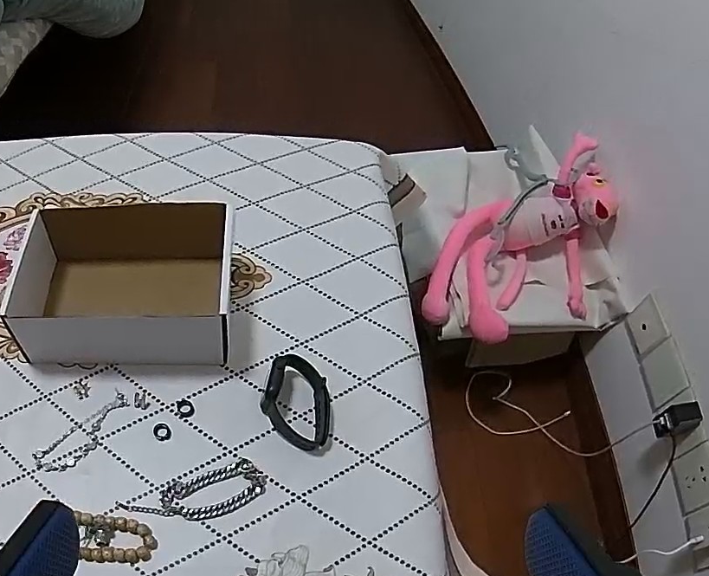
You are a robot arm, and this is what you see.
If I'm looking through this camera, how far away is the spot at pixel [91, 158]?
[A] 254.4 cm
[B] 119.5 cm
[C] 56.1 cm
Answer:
[C] 56.1 cm
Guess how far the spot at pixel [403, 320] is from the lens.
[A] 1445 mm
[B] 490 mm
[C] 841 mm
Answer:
[B] 490 mm
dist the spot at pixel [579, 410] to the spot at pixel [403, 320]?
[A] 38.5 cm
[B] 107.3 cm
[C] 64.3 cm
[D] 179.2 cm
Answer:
[C] 64.3 cm
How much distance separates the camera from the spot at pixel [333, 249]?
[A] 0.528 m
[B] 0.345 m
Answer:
[A] 0.528 m
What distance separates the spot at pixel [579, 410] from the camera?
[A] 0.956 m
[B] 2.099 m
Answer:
[A] 0.956 m
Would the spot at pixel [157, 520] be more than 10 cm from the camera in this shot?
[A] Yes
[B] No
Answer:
[A] Yes
